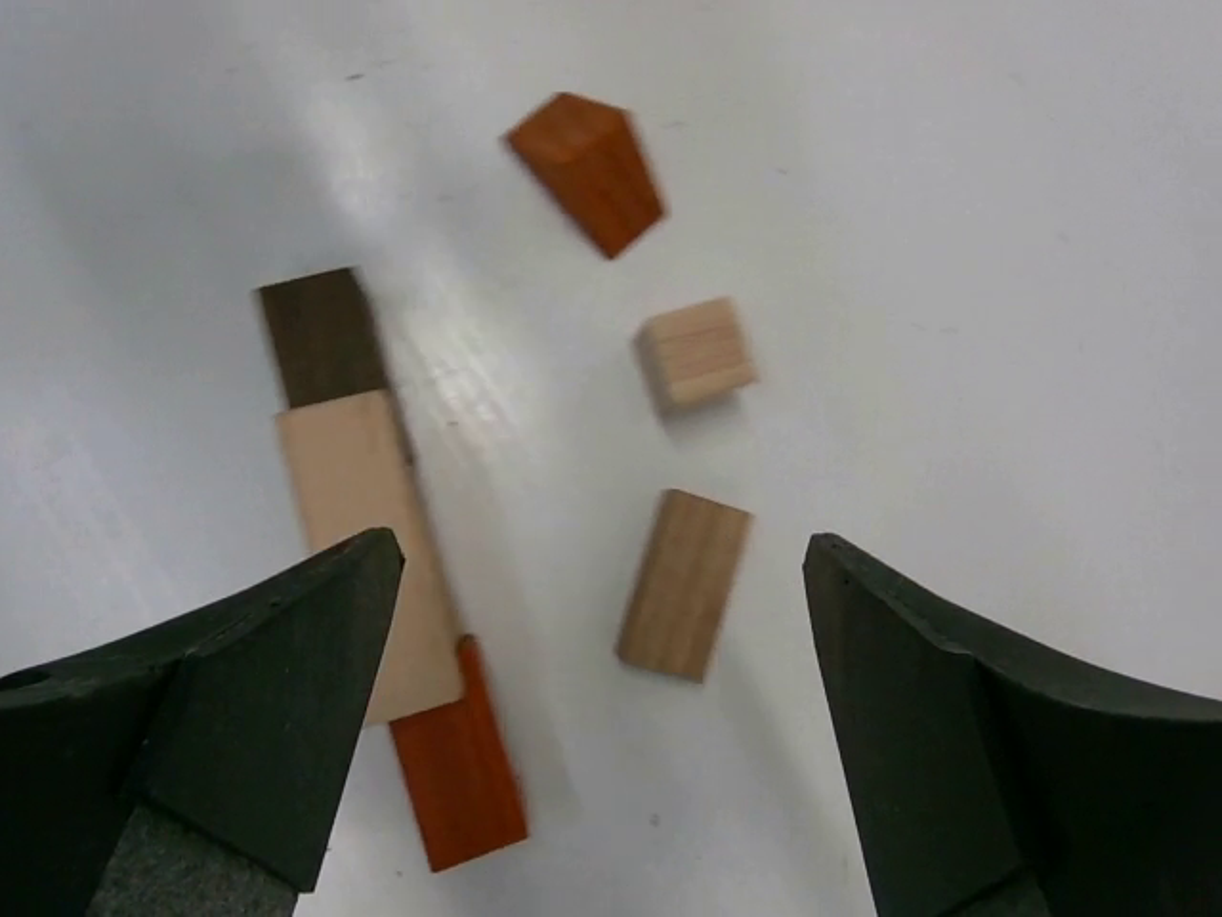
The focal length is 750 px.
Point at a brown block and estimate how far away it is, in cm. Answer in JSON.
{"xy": [579, 144], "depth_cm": 24.0}
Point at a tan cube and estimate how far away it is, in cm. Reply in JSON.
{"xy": [694, 348], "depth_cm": 24.0}
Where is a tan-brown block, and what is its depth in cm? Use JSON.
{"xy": [354, 486], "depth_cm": 20.4}
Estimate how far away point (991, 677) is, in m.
0.077
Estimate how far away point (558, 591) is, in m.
0.256
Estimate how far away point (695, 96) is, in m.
0.278
